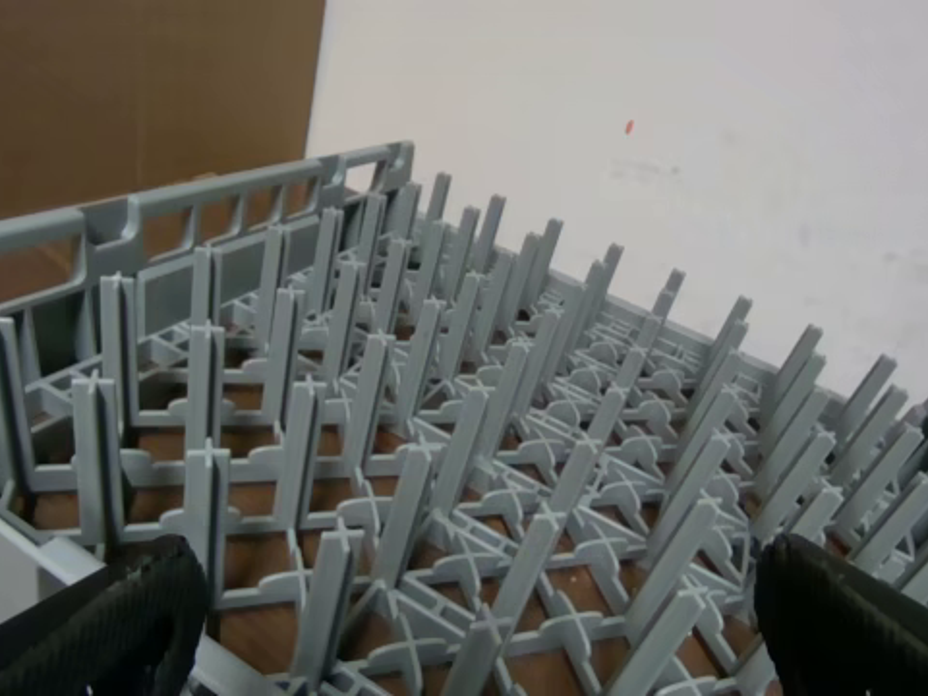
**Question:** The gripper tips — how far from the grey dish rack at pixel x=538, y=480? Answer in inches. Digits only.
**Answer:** 10.8

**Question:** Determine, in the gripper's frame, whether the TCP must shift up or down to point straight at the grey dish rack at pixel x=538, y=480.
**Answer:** down

